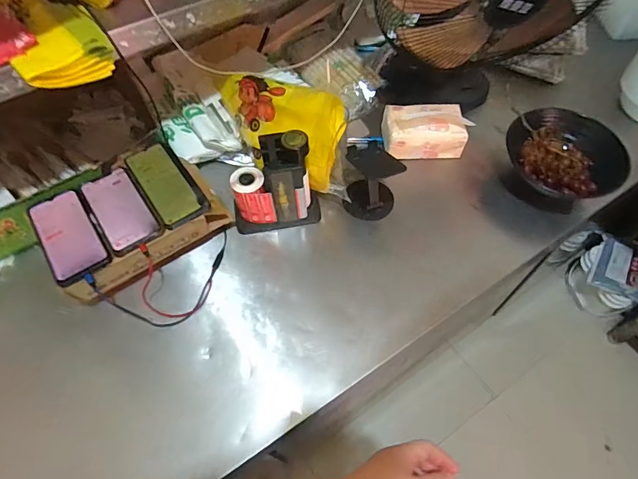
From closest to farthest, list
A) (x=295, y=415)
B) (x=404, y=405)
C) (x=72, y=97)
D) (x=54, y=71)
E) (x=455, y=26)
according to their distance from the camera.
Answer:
(x=54, y=71), (x=295, y=415), (x=455, y=26), (x=72, y=97), (x=404, y=405)

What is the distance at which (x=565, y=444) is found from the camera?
4.566ft

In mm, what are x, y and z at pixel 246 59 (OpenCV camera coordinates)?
(-143, -358, 825)

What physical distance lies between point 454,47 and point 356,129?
235 mm

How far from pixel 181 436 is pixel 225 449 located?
7.8 centimetres

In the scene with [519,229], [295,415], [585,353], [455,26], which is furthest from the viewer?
[585,353]

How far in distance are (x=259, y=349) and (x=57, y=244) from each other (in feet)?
1.060

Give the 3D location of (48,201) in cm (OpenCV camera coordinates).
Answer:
(-40.5, -5.7, 63.6)

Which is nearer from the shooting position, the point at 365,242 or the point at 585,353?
the point at 365,242

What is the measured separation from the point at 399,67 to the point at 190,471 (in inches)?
32.59

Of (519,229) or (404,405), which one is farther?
(404,405)

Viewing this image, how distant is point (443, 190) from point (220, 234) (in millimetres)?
436

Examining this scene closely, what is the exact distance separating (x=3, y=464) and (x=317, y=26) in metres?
0.993

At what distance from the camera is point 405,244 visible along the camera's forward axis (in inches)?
31.54

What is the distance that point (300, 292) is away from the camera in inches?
25.75

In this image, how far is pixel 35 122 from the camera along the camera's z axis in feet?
2.556

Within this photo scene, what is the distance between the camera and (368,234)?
2.443 feet

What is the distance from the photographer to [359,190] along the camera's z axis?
723 millimetres

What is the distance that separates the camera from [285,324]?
63.2 centimetres

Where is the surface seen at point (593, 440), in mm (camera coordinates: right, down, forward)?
(891, 651, 1298)

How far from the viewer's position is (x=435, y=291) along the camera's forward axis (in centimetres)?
65.9

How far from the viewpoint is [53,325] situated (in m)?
0.708

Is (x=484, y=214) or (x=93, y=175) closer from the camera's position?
(x=93, y=175)
